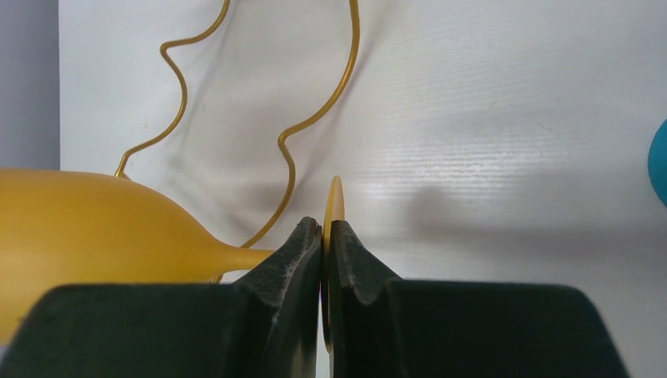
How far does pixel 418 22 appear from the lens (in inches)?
8.87

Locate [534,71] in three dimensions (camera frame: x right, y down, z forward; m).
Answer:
(0.114, -0.067, 0.193)

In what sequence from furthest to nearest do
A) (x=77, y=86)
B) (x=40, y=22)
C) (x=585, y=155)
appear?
(x=40, y=22) > (x=77, y=86) > (x=585, y=155)

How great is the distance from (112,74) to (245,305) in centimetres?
46.6

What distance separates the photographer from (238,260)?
151 millimetres

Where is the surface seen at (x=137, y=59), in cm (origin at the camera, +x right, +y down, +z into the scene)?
(-21.9, -14.4, 37.7)

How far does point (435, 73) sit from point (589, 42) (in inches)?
3.18

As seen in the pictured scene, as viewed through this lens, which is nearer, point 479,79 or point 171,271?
point 171,271

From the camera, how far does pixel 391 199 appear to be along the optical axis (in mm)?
234

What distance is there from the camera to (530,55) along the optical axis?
19.4cm

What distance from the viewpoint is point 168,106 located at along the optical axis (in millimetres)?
349

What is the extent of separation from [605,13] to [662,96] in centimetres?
5.1

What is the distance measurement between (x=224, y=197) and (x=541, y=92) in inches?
10.00

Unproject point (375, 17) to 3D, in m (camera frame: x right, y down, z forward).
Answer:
(0.029, -0.121, 0.240)

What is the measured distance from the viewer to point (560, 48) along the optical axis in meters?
0.188

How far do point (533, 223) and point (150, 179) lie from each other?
35.4 centimetres

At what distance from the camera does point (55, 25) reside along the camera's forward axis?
0.506 m

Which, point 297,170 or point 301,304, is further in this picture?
point 297,170

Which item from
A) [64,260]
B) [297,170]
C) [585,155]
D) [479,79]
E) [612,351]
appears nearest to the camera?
[612,351]

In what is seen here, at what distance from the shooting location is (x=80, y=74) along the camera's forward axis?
438mm

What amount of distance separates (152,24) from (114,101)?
10.3 centimetres

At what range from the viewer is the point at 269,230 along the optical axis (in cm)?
28.4

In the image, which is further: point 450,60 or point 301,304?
point 450,60
